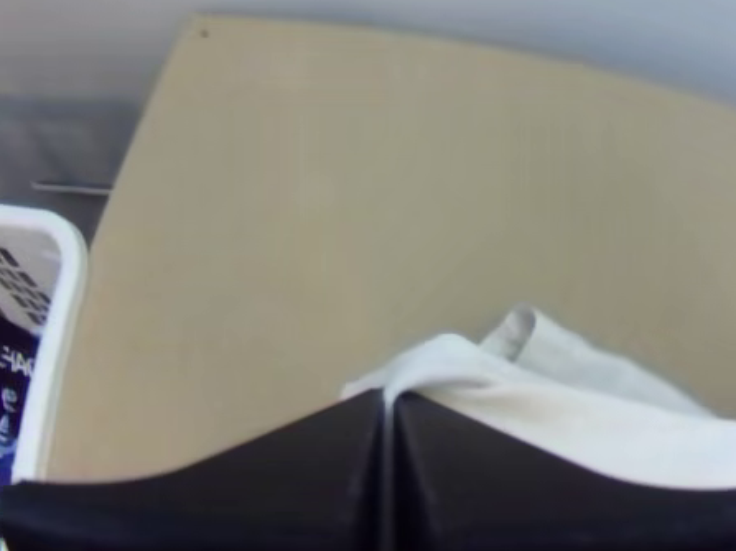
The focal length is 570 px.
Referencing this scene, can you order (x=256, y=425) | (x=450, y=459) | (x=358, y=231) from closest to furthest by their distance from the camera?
(x=450, y=459), (x=256, y=425), (x=358, y=231)

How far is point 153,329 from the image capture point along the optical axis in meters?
0.37

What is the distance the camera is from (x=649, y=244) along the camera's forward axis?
0.40 m

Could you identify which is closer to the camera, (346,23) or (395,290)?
(395,290)

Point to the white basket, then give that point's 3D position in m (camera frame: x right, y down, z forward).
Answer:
[68, 311], at (-0.210, 0.027, 0.359)

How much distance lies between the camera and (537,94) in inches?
17.80

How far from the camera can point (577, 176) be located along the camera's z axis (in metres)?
0.42

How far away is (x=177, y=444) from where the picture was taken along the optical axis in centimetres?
33.9

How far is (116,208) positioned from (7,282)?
0.20 meters

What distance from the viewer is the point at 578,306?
0.38 m

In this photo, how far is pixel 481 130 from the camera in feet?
1.43

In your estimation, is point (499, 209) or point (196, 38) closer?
point (499, 209)

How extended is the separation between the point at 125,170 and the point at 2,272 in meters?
0.18

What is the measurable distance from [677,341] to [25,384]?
667mm

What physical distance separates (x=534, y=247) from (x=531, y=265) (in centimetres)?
1.5

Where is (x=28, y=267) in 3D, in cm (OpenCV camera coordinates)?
(-30.1, -0.5, 44.1)

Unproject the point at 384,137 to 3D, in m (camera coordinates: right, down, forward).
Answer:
(0.012, -0.107, 0.430)

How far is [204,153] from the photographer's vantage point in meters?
0.42
